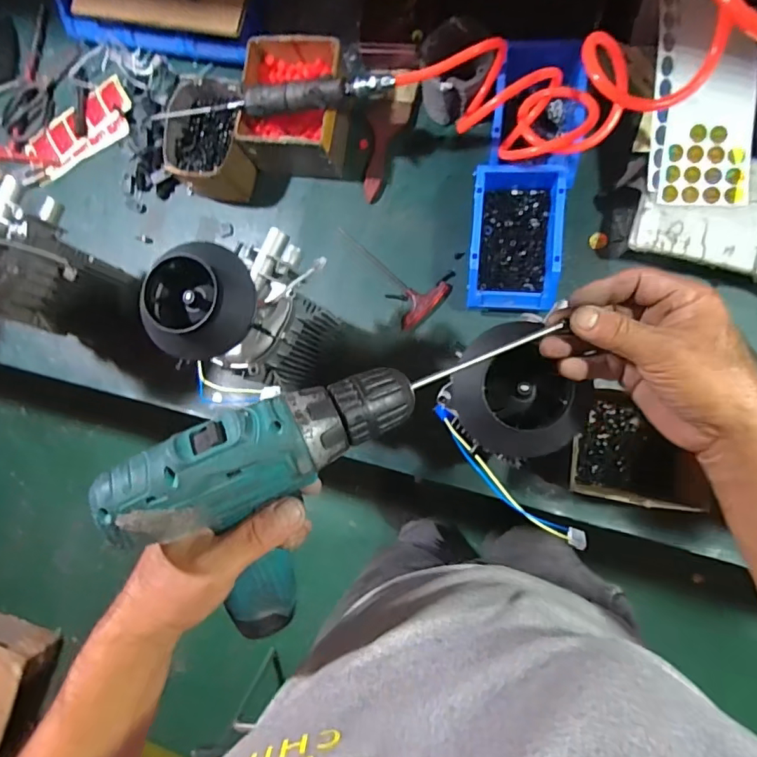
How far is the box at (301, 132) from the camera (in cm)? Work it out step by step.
Opposite edges: (293, 35), (293, 176)
True size ~ 20.7 cm
Size in the image = 176 - 35 = 141 px
Focal length ~ 490 px
Distance from the camera = focal length * true size / size in the image = 490 * 20.7 / 141 = 71.9 cm
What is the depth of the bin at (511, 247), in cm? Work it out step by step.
Opposite edges: (523, 166), (512, 312)
True size ~ 20.0 cm
Size in the image = sqrt((523 - 512)**2 + (312 - 166)**2) = 146 px
Distance from the camera = focal length * true size / size in the image = 490 * 20.0 / 146 = 67.1 cm
